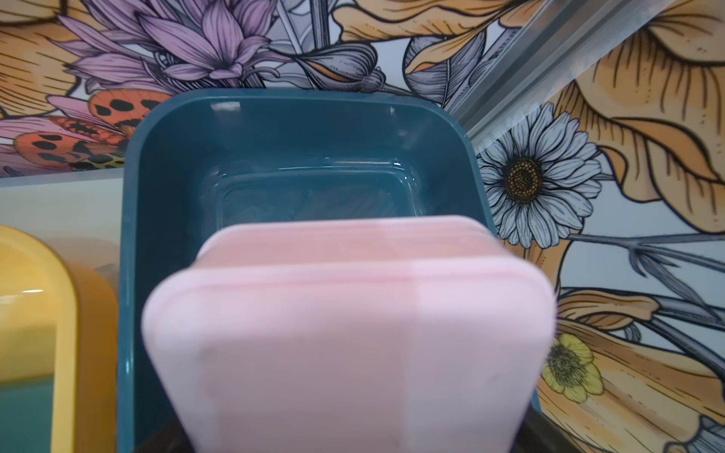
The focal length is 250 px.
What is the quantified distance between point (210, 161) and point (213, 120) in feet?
0.12

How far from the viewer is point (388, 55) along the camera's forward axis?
0.20 m

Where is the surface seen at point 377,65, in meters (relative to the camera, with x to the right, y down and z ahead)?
(0.018, -0.128, 0.204)

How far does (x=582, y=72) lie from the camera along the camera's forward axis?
0.20m

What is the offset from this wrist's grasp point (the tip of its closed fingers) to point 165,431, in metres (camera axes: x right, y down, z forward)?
(-0.042, -0.011, -0.041)

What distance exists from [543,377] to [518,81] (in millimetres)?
279

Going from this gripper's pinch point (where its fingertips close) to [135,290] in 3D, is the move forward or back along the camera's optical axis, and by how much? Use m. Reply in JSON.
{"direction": "forward", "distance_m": 0.042}

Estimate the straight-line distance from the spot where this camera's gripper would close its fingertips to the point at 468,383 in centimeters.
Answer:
5.4

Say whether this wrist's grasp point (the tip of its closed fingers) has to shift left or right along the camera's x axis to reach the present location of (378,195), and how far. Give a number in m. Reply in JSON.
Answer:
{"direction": "right", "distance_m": 0.023}

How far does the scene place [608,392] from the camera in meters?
0.21

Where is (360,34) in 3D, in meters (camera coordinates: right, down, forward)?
(0.003, -0.131, 0.176)

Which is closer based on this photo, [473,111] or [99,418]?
[99,418]

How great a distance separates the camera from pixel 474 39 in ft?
0.67

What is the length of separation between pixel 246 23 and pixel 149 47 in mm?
59

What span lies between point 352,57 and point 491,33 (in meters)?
0.11

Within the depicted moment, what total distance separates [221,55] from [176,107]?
0.04 metres

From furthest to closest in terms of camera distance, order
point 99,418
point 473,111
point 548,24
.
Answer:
point 473,111
point 548,24
point 99,418

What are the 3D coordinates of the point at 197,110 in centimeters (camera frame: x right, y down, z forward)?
(-11.0, -8.2, 17.6)

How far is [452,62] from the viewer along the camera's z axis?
8.73 inches

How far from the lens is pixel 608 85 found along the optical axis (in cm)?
18.7

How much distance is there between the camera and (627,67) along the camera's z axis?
0.18 meters

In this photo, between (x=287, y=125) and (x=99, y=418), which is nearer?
(x=99, y=418)

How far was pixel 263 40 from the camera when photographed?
0.535 feet

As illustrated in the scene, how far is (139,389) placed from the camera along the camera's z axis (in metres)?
0.13

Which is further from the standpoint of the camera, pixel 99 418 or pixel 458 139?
pixel 458 139

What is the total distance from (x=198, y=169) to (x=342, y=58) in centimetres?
14.0

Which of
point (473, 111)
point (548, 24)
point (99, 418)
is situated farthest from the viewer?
point (473, 111)
